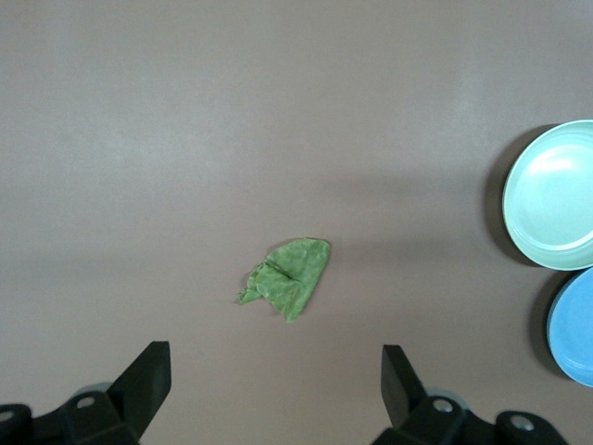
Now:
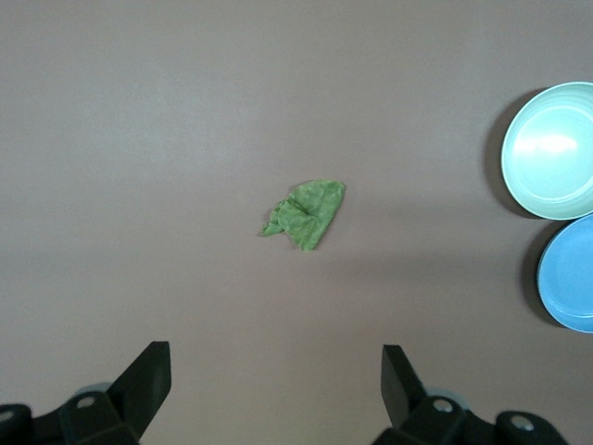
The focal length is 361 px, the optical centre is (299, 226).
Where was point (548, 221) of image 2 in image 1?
[553, 270]
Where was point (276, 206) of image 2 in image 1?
[254, 270]
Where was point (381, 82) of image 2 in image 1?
[365, 127]
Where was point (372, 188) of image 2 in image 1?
[360, 244]
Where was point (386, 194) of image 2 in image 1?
[377, 249]
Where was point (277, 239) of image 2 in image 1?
[256, 306]
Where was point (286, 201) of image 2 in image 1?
[265, 264]
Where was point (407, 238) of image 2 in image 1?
[402, 296]
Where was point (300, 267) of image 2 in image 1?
[284, 334]
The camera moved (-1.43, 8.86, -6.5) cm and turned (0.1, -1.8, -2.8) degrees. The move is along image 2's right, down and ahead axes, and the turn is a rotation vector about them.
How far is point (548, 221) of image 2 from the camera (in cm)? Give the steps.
Same point in image 1: (553, 270)
Lens distortion: small
Without the rotation = (553, 270) rotated by (-0.1, 1.8, 2.8) degrees = (568, 285)
Disparity in y = 285 - 221 = 64 px
Pixels from centre = 285 - 226 = 59 px
Depth = (focal length * move down - pixels from centre * move ahead) / disparity = (361 * 8.86 - 59 * (-6.5)) / 64 = (3198.46 - (-383.5)) / 64 = 3581.96 / 64 = 56.0 cm
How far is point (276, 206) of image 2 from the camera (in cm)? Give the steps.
Same point in image 1: (254, 270)
Lens distortion: small
Without the rotation = (254, 270) rotated by (-0.1, 1.8, 2.8) degrees = (263, 269)
Disparity in y = 269 - 206 = 63 px
Pixels from centre = 269 - 226 = 43 px
Depth = (focal length * move down - pixels from centre * move ahead) / disparity = (361 * 8.86 - 43 * (-6.5)) / 63 = (3198.46 - (-279.5)) / 63 = 3477.96 / 63 = 55.2 cm
